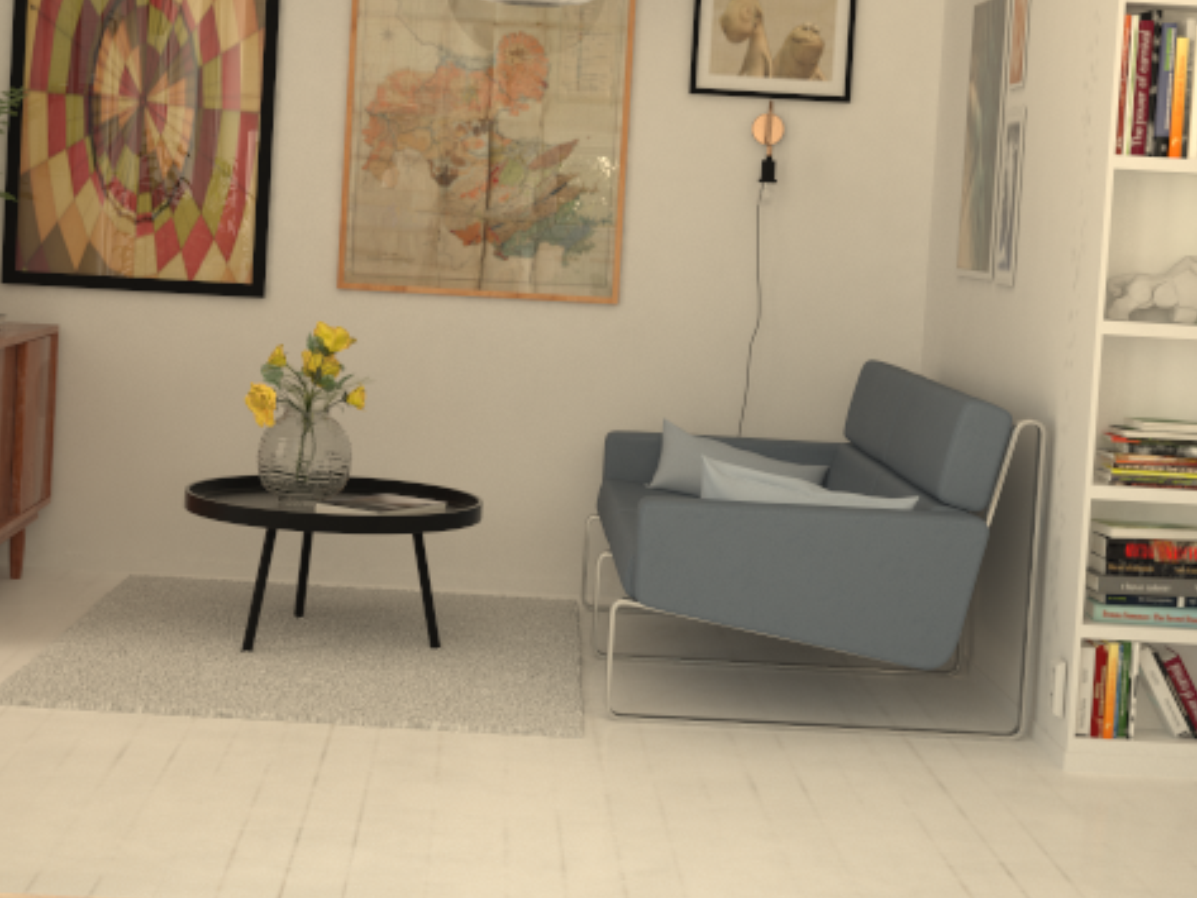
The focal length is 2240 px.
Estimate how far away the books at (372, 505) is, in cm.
568.4
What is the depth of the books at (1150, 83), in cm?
491.0
